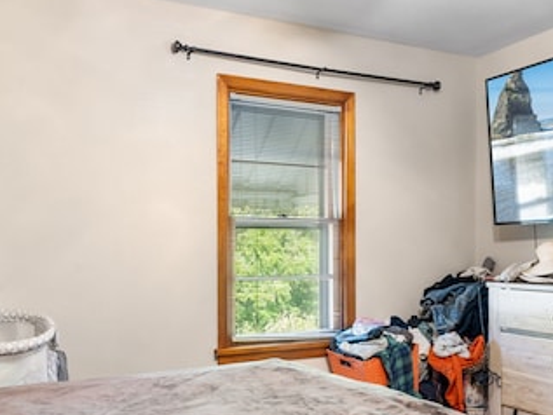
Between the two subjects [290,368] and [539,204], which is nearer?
[290,368]

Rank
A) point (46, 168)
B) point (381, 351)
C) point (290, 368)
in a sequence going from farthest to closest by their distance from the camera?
point (381, 351)
point (46, 168)
point (290, 368)

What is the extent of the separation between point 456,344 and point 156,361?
1.76m

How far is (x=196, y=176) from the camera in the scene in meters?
2.93

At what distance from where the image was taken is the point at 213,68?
3.03m

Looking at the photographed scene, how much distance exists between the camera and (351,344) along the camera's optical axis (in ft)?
10.2

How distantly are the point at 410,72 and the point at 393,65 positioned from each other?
150mm

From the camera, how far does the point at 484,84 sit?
4027mm

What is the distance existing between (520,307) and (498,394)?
0.53 m

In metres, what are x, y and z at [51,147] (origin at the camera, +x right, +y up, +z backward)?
(-1.14, 0.30, -2.56)

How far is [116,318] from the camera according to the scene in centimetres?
263

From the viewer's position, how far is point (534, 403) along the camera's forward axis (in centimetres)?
282

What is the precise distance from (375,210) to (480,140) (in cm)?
106

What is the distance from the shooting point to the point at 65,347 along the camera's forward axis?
2.48m

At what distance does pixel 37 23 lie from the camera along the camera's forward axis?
258cm

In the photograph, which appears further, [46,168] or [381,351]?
[381,351]

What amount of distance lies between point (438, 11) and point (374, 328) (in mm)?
1870

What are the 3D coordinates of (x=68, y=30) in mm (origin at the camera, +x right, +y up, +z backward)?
(-1065, 896, -2656)

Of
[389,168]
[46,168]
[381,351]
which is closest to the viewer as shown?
[46,168]

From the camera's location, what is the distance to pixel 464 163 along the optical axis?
3950 mm

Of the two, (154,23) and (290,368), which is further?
(154,23)

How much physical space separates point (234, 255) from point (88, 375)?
1.09 metres

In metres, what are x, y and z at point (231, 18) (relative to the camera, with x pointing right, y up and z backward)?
(-0.28, 1.08, -3.11)
